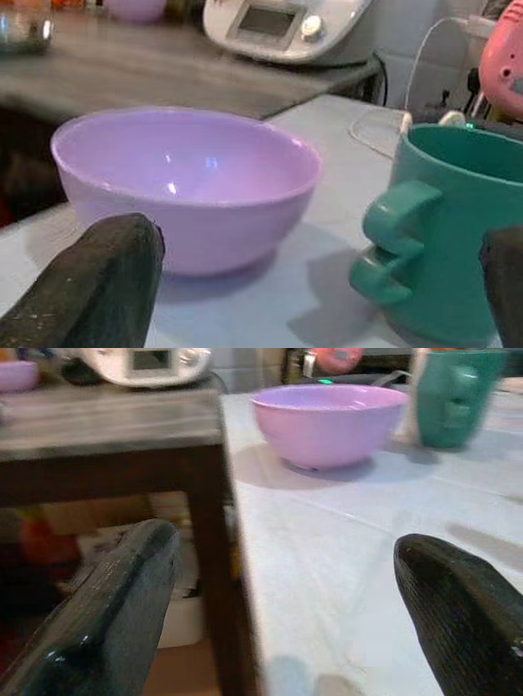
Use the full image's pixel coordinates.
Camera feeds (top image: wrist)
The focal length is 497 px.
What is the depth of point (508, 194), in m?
0.188
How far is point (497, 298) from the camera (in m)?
0.095
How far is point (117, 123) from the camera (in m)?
0.299
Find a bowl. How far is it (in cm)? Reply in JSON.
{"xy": [187, 185], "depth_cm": 32.2}
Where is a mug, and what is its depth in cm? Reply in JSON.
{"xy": [469, 228], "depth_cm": 19.8}
